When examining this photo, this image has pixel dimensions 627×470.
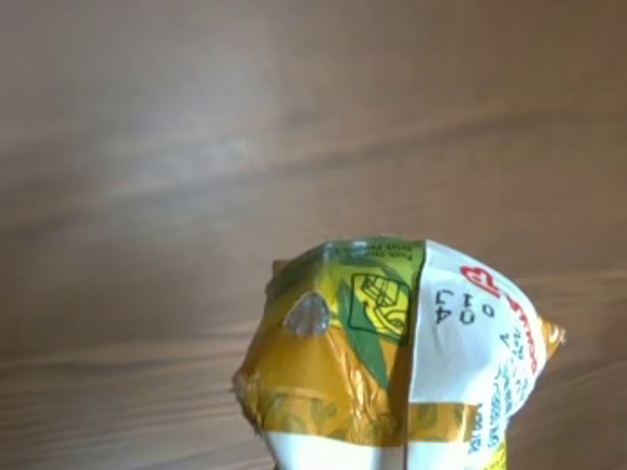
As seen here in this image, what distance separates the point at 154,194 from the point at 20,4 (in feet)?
0.36

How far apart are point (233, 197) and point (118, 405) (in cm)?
13.0

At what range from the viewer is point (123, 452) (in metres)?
0.33

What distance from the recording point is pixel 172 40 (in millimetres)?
327

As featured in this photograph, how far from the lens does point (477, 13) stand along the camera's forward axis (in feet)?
1.27

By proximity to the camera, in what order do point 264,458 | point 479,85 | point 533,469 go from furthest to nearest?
point 533,469 > point 479,85 > point 264,458

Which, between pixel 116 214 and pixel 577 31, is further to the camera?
pixel 577 31

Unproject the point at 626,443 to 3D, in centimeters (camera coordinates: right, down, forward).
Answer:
(25.2, 16.8, 44.5)

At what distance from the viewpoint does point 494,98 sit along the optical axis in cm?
39.3

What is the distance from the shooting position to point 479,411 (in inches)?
2.75

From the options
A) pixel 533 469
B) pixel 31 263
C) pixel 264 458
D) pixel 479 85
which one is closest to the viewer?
pixel 31 263

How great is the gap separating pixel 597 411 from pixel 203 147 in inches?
13.83

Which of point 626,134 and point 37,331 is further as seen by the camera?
point 626,134

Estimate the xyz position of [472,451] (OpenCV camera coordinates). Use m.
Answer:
(0.020, 0.027, 0.069)

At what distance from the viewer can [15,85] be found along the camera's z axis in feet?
1.00

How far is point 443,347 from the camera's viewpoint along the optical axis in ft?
0.24

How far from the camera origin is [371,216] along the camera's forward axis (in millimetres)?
367

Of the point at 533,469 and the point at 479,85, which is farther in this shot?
the point at 533,469

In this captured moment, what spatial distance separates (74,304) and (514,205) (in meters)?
0.28

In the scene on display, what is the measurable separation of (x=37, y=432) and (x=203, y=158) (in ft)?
0.56

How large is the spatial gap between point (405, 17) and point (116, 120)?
7.27 inches

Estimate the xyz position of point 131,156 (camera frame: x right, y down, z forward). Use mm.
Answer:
(-96, -41, 322)

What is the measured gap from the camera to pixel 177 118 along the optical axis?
0.33 m
